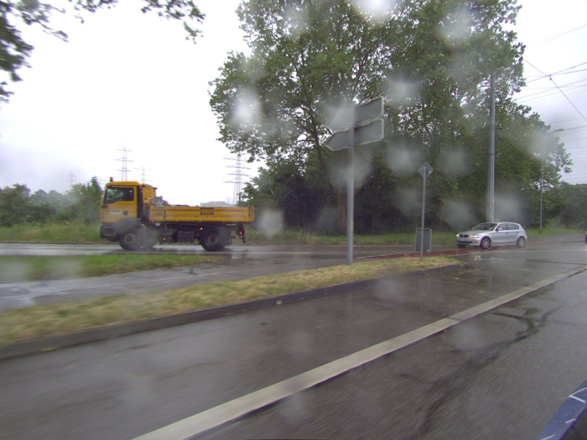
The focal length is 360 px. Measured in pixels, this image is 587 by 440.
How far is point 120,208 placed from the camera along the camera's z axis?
52.4ft

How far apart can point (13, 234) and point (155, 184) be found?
37.1 feet

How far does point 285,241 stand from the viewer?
21400mm

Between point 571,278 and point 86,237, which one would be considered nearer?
point 571,278

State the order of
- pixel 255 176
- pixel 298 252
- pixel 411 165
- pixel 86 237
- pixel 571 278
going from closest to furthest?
1. pixel 571 278
2. pixel 298 252
3. pixel 86 237
4. pixel 411 165
5. pixel 255 176

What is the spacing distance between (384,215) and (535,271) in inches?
880

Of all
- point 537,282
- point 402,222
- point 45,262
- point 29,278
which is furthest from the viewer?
point 402,222

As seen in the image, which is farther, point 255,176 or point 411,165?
point 255,176

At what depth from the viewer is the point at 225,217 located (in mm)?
16084

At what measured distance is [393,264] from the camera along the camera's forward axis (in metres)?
10.3

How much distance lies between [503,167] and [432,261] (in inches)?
812

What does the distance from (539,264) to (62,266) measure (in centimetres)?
1404

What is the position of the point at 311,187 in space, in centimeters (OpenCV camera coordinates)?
(125, -225, 2592)

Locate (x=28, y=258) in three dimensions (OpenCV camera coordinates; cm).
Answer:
(-822, 116, 1120)

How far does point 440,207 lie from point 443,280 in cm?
2542

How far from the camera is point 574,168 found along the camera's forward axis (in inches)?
1377

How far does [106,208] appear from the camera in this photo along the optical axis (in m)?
15.9

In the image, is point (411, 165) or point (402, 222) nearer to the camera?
point (411, 165)

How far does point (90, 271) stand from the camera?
9.06 meters

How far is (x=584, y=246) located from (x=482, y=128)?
37.3ft

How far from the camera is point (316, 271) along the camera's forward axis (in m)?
8.90

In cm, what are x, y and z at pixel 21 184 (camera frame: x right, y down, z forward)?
(-2283, -289, 3016)

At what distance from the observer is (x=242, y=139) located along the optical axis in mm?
22012
